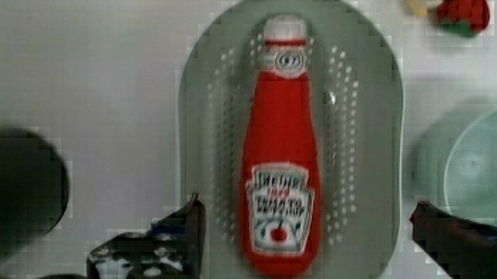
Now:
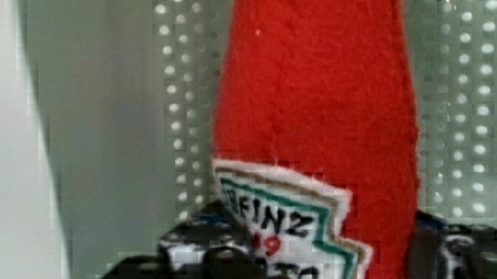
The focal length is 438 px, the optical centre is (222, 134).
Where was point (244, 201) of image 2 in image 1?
moved
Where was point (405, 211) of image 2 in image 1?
moved
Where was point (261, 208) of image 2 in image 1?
moved
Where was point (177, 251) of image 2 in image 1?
moved
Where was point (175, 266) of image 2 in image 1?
on the gripper
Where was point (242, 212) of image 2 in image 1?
moved
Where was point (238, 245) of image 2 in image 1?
on the gripper
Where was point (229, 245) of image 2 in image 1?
on the gripper
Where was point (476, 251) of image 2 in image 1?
on the gripper
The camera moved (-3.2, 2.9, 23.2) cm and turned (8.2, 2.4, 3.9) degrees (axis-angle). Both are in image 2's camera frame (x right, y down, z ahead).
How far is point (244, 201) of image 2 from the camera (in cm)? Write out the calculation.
Same point in image 1: it moved, so can't triangulate
Estimated depth ~ 13.0 cm
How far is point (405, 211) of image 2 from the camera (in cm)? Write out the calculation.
Same point in image 1: it moved, so can't triangulate
Estimated depth ~ 13.6 cm
